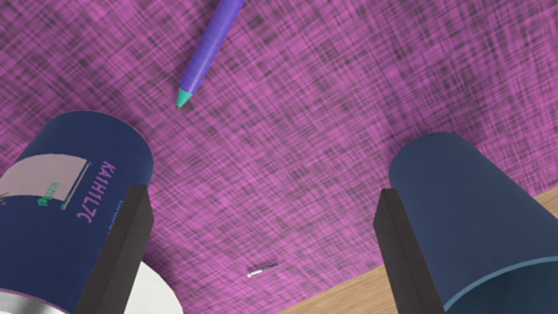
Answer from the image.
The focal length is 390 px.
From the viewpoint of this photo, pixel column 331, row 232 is 0.289 meters away.
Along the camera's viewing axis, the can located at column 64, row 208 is 0.156 meters out.
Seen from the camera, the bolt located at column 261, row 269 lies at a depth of 0.304 meters.
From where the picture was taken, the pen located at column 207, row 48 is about 0.191 meters away.
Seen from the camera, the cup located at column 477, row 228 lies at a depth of 0.170 meters.
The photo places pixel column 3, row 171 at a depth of 0.238 meters.
